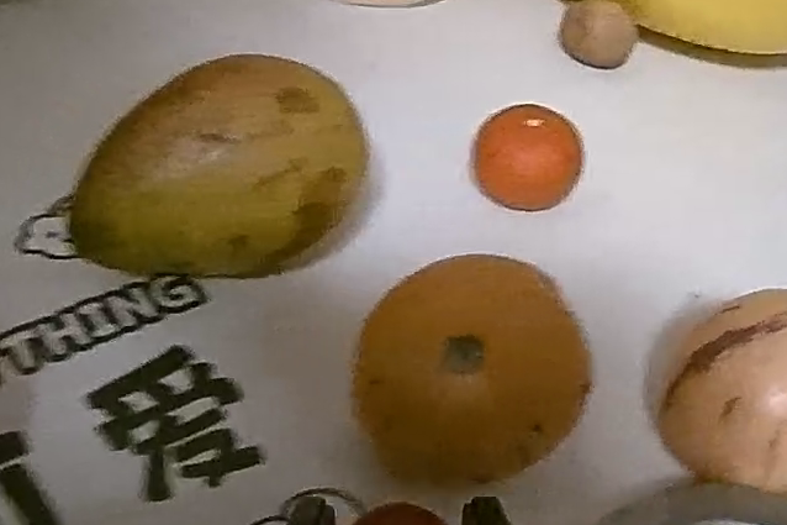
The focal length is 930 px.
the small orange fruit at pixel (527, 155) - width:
0.03 metres
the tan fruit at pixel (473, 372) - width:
0.05 metres
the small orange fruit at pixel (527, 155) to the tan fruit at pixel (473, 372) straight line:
0.10 metres
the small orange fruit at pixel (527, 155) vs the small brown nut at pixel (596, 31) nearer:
The small orange fruit
